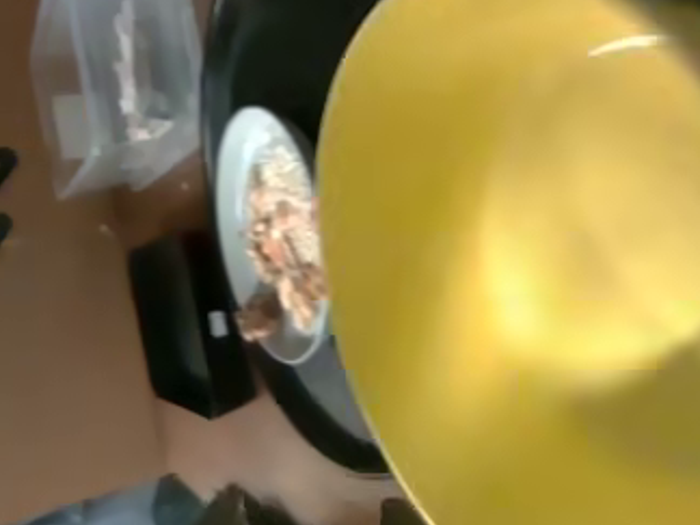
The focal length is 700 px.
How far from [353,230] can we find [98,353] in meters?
0.83

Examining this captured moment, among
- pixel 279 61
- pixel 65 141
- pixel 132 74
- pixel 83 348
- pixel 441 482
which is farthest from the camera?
pixel 83 348

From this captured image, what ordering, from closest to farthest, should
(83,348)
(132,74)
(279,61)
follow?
(279,61) < (132,74) < (83,348)

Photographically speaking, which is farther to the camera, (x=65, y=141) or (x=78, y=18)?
(x=65, y=141)

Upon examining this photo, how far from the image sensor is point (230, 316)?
0.63 meters

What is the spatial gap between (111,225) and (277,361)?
511 mm

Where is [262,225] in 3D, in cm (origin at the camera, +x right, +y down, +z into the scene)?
(-6.6, -2.7, 52.1)

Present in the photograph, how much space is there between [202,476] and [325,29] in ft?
2.09

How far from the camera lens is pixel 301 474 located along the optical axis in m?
0.60

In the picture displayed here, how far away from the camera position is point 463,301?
0.24 metres

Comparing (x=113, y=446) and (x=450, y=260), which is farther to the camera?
(x=113, y=446)

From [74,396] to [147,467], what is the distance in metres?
0.15

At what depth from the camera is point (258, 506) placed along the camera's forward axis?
2.342 feet

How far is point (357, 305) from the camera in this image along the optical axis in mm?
235

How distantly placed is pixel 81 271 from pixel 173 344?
1.017ft

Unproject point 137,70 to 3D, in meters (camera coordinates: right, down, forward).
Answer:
(-0.194, -0.175, 0.628)

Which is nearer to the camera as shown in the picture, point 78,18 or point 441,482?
point 441,482

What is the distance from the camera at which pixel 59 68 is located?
752 mm

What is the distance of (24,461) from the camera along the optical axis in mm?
915

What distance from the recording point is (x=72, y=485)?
944mm

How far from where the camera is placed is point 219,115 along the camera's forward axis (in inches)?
22.95

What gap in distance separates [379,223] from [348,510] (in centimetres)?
35.8

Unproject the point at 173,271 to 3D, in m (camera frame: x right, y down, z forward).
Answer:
(-0.168, 0.008, 0.661)
